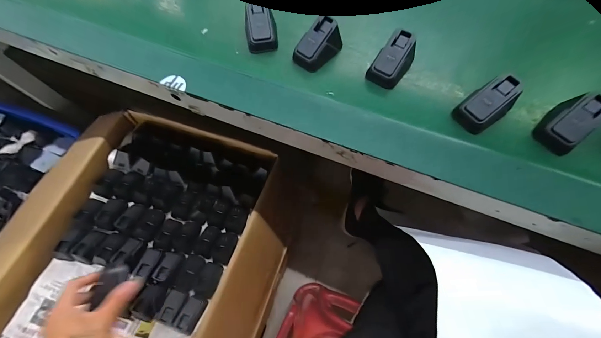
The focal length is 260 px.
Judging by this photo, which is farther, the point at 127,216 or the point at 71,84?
the point at 71,84

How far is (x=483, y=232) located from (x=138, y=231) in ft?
2.19

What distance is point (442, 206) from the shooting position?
556 millimetres

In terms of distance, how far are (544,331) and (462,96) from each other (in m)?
0.29

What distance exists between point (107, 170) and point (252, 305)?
476mm

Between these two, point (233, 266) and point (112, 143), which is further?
point (112, 143)

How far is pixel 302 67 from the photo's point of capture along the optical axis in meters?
0.37

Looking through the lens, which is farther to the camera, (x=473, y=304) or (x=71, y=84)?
(x=71, y=84)

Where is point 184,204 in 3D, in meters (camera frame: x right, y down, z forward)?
(-0.274, 0.084, 0.626)

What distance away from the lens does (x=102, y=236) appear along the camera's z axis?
0.57 metres

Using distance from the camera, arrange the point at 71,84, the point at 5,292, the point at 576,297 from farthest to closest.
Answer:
the point at 71,84 > the point at 5,292 > the point at 576,297

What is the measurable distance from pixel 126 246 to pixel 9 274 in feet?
0.66

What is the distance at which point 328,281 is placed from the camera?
976mm

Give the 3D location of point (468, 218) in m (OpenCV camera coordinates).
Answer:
(0.314, 0.092, 0.495)

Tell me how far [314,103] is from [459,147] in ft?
0.61

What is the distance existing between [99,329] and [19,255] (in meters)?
0.35

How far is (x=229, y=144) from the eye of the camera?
666 millimetres

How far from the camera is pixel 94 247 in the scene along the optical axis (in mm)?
550

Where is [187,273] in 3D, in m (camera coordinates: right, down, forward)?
(-0.239, 0.223, 0.563)

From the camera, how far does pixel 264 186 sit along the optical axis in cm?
64.3

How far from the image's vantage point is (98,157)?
61.2cm

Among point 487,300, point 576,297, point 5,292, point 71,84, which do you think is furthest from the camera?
point 71,84

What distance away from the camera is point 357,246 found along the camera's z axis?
931 mm
